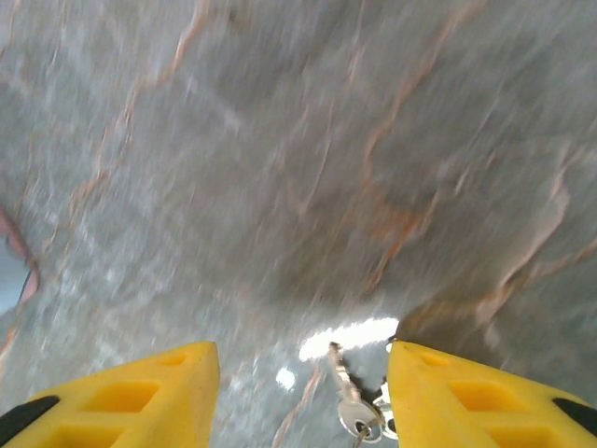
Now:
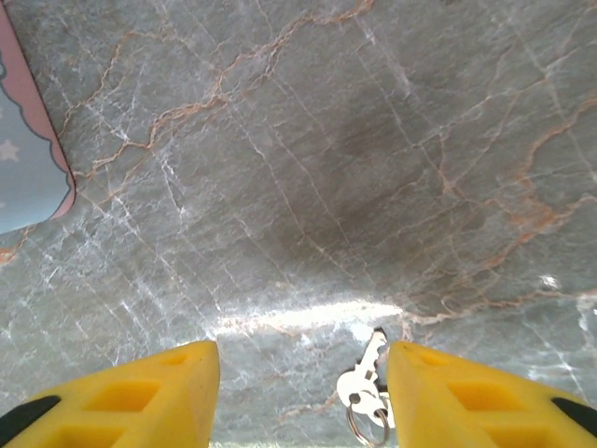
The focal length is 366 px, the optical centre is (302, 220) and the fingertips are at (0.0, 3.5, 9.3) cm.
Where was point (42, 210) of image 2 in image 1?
[8, 297]
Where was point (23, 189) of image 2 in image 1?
out of view
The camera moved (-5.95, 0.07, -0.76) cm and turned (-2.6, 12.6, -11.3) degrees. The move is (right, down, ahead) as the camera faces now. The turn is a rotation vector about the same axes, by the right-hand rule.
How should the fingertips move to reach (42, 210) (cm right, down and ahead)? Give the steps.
In image 1: (8, 297)
Lens distortion: small
Corrected for the turn = (8, 297) rotated by (2.6, -12.6, 11.3) degrees = (-165, 214)
Shift in x = -165 − 42 = -207 px
Pixels from centre = -165 − 302 = -467 px
Depth = (focal length × move right − pixels from centre × move ahead) / shift = (366 × (-5.95) − (-467) × (-0.76)) / (-207) = (-2177.7 − 354.92) / (-207) = -2532.62 / (-207) = 12.2 cm
Right of the camera = (x − centre x) × depth / focal length = (42 − 302) × 12.2 / 366 = -8.7 cm
Down from the camera = (y − centre y) × depth / focal length = (210 − 220) × 12.2 / 366 = -0.3 cm
Offset = (right, down, depth) − fingertips = (-8.7, -0.3, 12.2) − (0.0, 3.5, 9.3) = (-8.7, -3.8, 2.9) cm
Is that point where the fingertips would close? no
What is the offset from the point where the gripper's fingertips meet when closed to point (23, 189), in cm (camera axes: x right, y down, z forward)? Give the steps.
In image 1: out of view, so can't triangulate
Depth by eye ≈ 11.1 cm
Right of the camera ≈ -8.6 cm
Down from the camera ≈ -1.0 cm
Offset = (right, down, depth) − fingertips = (-8.6, -1.0, 11.1) − (0.0, 3.5, 9.3) = (-8.6, -4.5, 1.8) cm
Is that point where the fingertips would close? no
